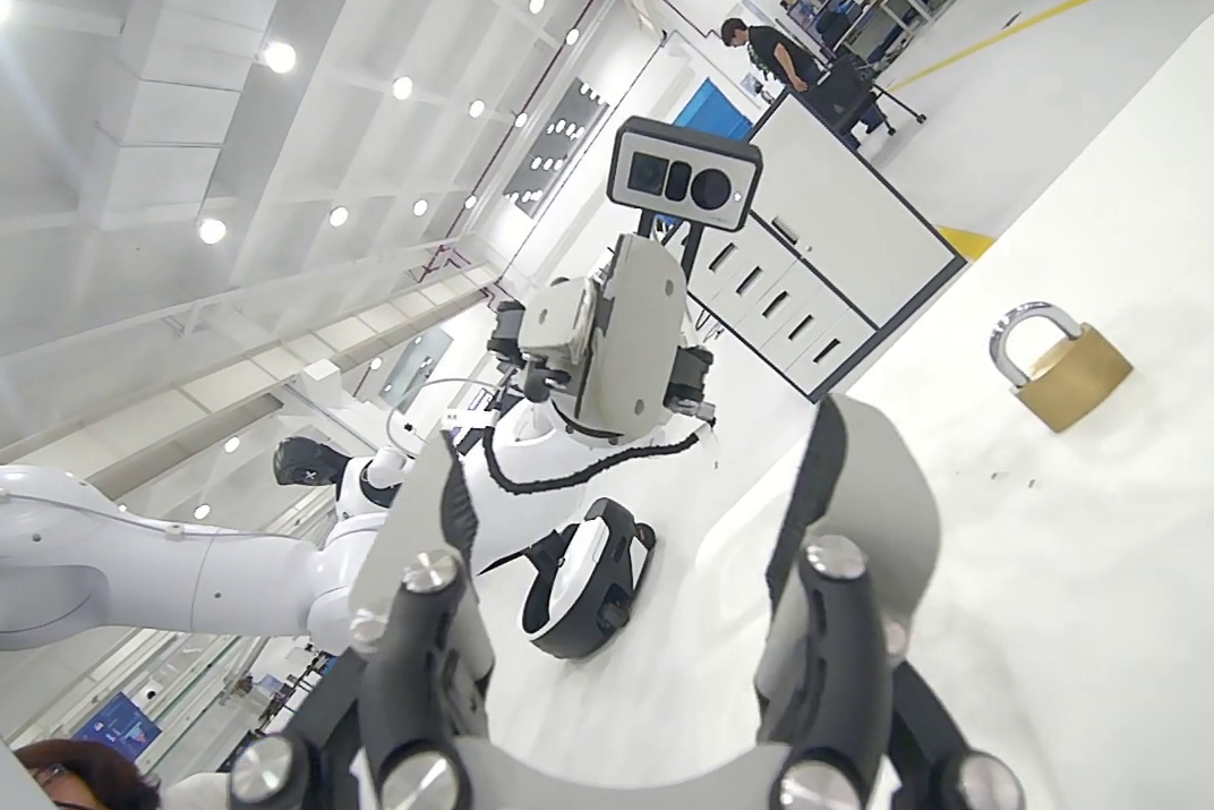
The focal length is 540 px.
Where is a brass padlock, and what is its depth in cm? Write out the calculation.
Pixel: (1069, 375)
Edge pixels: (1016, 395), (1088, 324)
Size in pixels = sqrt((1088 - 1016)**2 + (395 - 324)**2) = 101 px
Actual size ~ 4.4 cm
Depth = focal length * actual size / size in pixels = 540 * 4.4 / 101 = 23.5 cm
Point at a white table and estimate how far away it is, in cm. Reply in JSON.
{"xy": [1112, 628], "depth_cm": 18.4}
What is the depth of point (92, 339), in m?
3.377
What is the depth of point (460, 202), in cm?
592.0
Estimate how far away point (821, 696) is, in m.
0.068
